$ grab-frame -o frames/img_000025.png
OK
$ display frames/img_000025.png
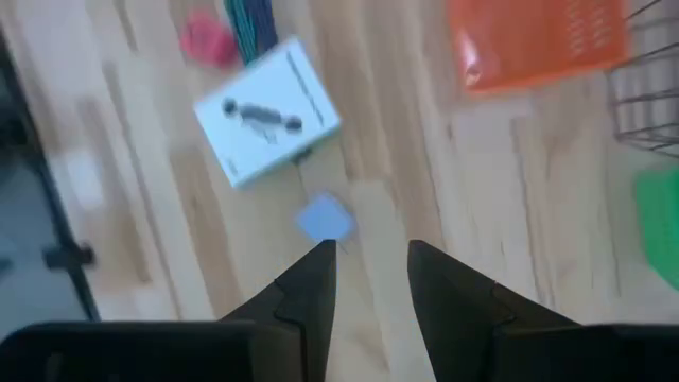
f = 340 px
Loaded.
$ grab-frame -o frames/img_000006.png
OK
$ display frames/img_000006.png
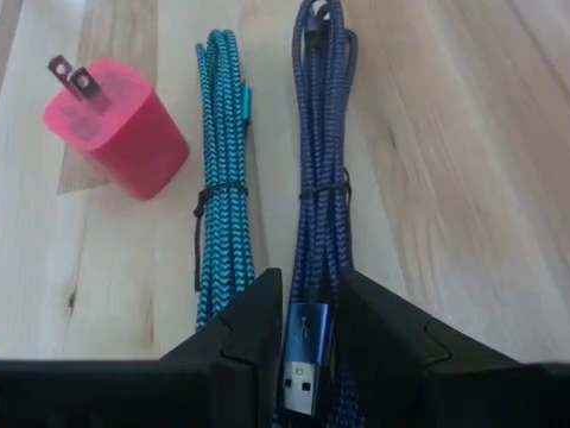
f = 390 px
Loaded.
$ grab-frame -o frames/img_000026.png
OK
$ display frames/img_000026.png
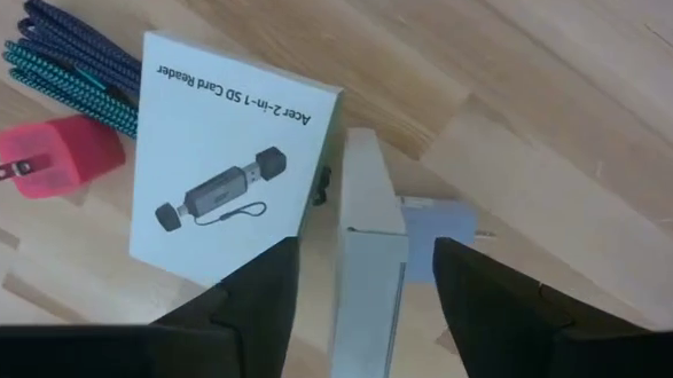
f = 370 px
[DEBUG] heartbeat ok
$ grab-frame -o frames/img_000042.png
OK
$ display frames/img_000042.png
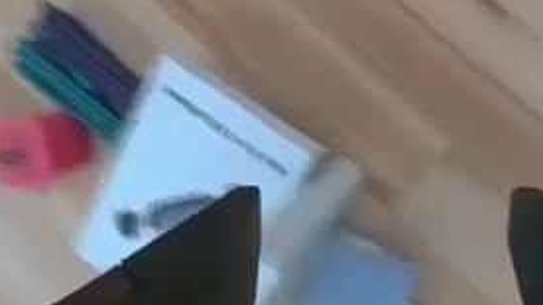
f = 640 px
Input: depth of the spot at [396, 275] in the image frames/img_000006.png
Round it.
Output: about 0.13m
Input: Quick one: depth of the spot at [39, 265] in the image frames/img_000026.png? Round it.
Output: about 0.23m
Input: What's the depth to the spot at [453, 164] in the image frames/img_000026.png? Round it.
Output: about 0.19m
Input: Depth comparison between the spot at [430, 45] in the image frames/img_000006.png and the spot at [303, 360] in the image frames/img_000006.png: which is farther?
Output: the spot at [430, 45] in the image frames/img_000006.png
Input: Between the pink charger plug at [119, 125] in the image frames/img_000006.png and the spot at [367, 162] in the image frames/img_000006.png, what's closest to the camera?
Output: the pink charger plug at [119, 125] in the image frames/img_000006.png
